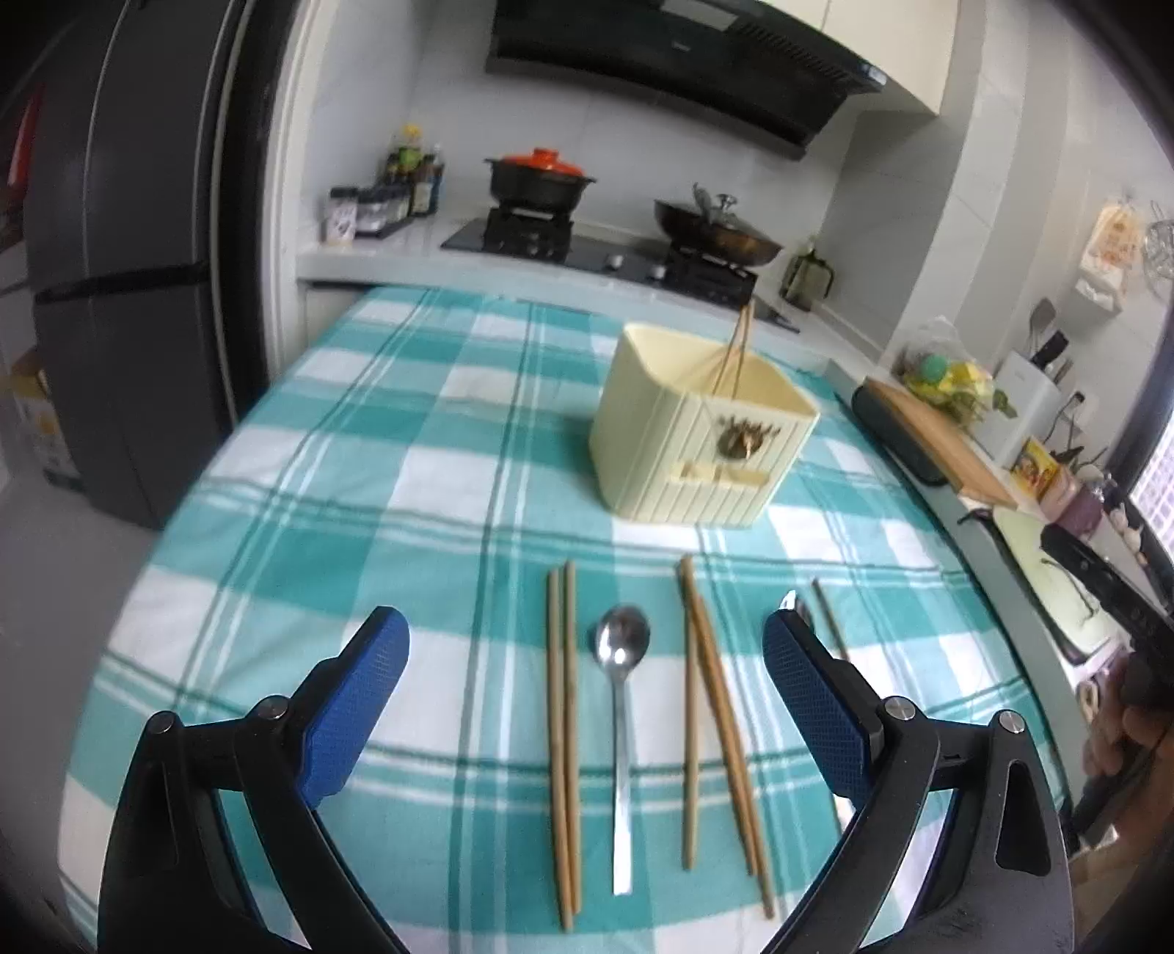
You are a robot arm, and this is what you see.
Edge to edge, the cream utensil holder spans 17.3 cm.
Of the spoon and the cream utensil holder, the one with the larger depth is the cream utensil holder.
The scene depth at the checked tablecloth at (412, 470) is 35.3 cm.
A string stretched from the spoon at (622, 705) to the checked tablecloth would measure 24.2 cm.
